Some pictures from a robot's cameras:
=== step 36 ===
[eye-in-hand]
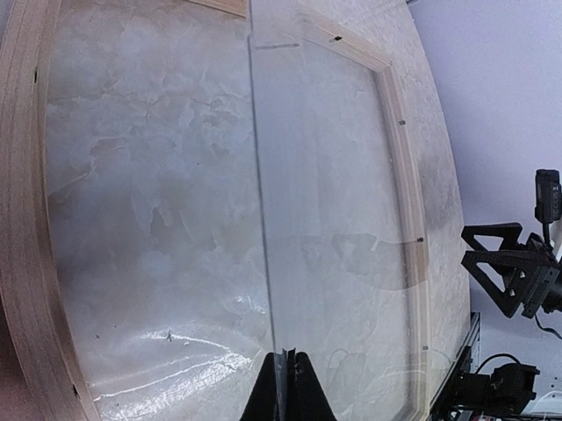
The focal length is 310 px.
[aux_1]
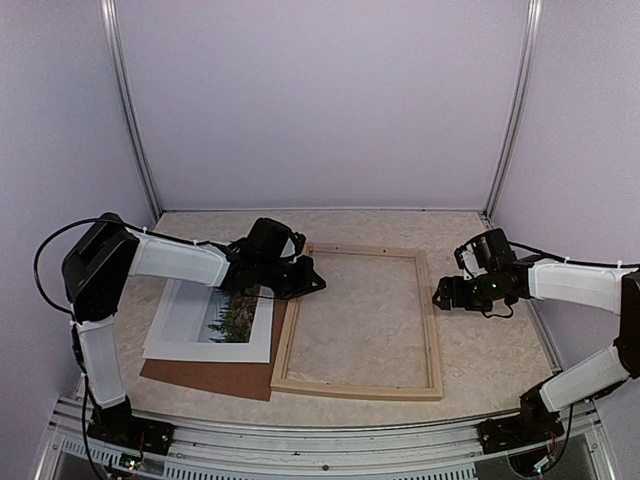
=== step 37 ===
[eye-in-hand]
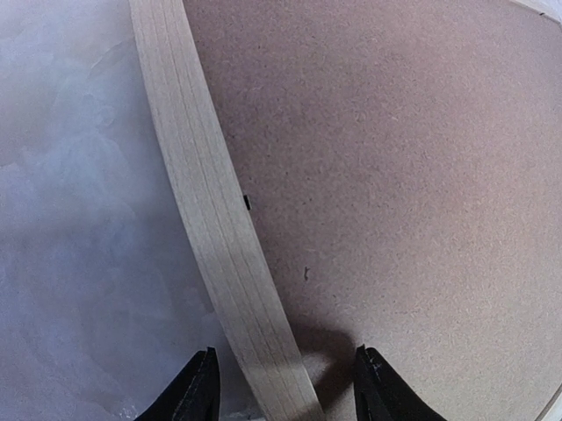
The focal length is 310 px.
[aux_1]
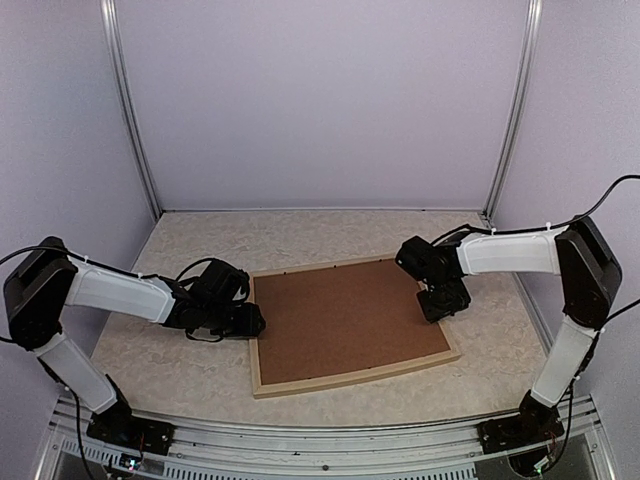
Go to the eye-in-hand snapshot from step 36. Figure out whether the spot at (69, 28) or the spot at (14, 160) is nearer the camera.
the spot at (14, 160)
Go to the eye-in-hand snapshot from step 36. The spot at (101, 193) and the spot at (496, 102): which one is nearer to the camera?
the spot at (101, 193)
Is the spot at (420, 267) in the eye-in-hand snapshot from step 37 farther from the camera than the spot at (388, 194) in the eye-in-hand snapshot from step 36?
no
